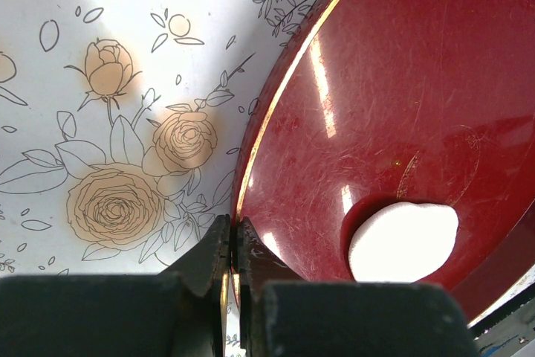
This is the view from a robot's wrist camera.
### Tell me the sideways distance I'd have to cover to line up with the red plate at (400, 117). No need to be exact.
88 mm right, approximately.

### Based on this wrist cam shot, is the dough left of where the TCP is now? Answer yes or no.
No

